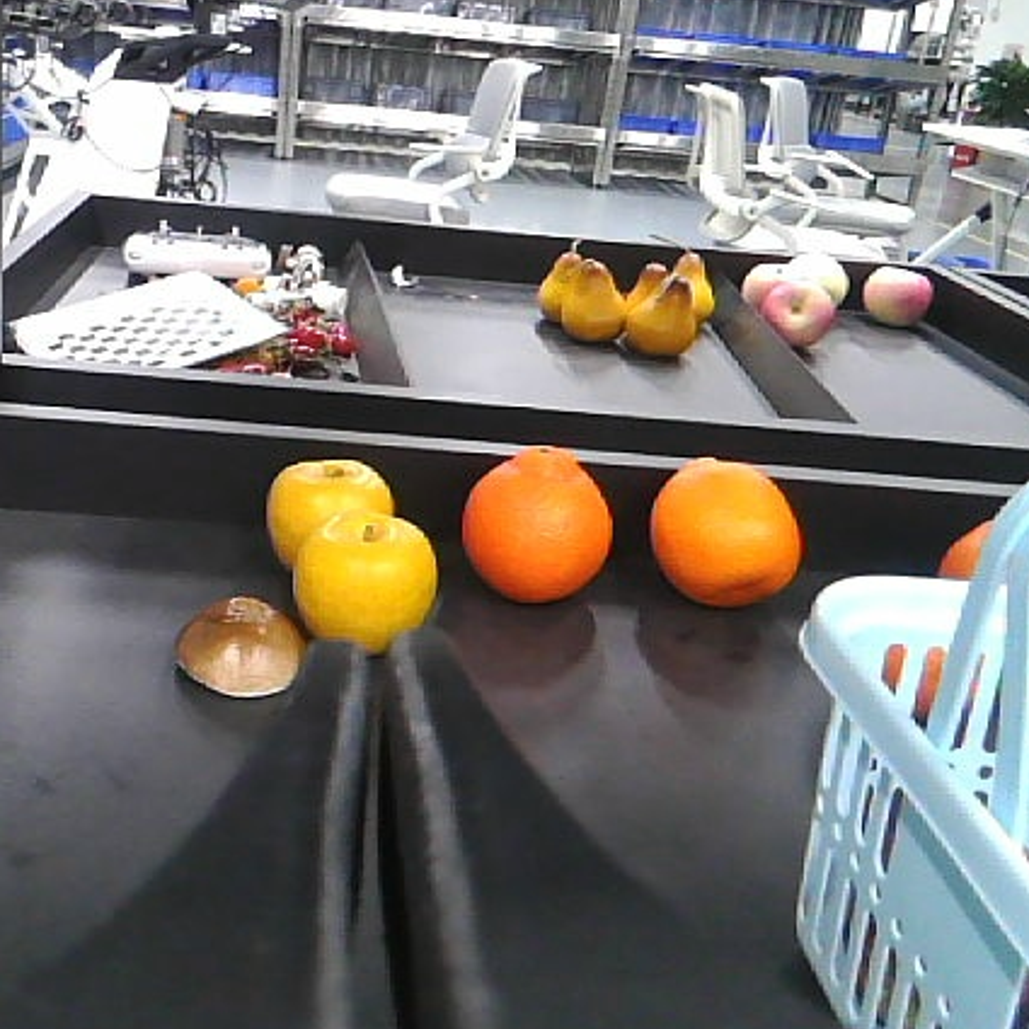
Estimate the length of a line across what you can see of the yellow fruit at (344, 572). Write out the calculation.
True span ~ 7.8 cm
Edges: (296, 558), (433, 600)
Apparent span = sqrt((433 - 296)**2 + (600 - 558)**2) = 143 px
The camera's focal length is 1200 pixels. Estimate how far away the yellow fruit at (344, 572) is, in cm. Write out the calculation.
Distance = focal length * true span / apparent span = 1200 * 7.8 / 143 = 65.5 cm
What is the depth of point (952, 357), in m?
1.42
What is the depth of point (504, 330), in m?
1.35
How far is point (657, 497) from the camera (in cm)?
77.1
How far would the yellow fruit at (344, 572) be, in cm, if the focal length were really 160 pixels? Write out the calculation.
Distance = focal length * true span / apparent span = 160 * 7.8 / 143 = 8.7 cm
